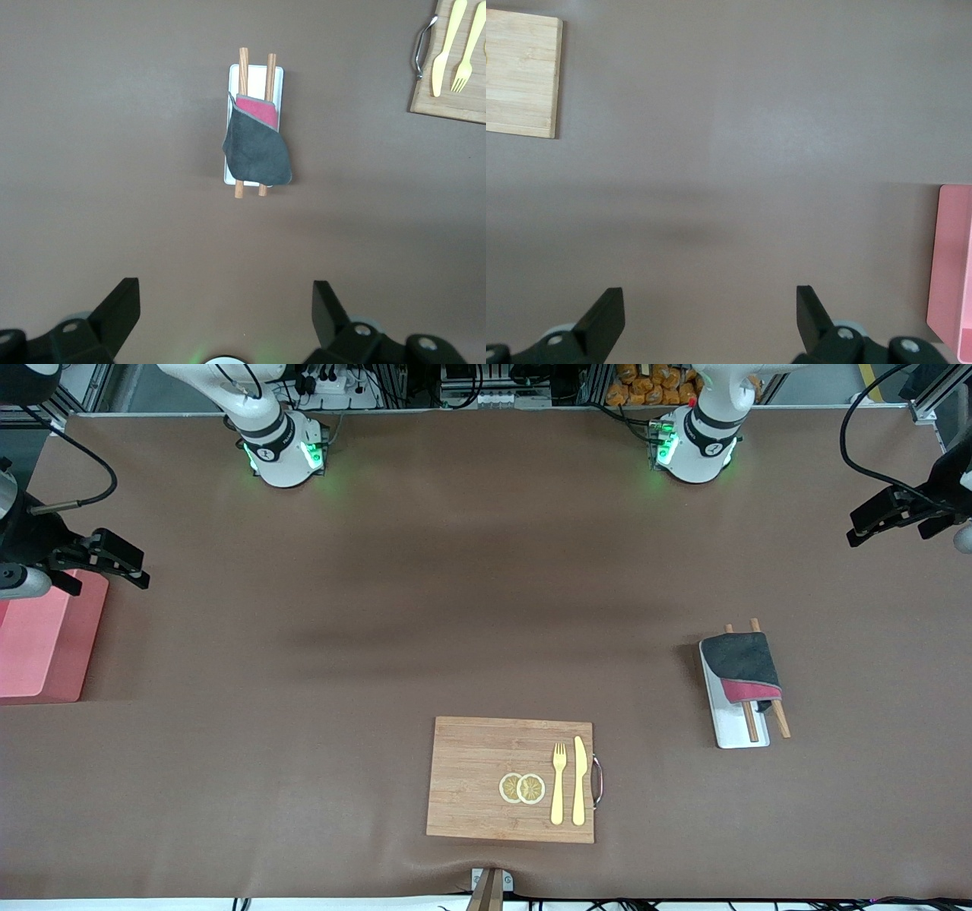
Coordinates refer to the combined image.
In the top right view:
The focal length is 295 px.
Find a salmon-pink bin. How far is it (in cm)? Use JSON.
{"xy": [951, 266], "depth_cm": 54.2}
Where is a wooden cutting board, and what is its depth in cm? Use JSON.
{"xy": [520, 71], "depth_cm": 59.5}
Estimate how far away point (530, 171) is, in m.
0.62
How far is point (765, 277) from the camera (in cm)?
62.1
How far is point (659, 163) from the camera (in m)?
0.61
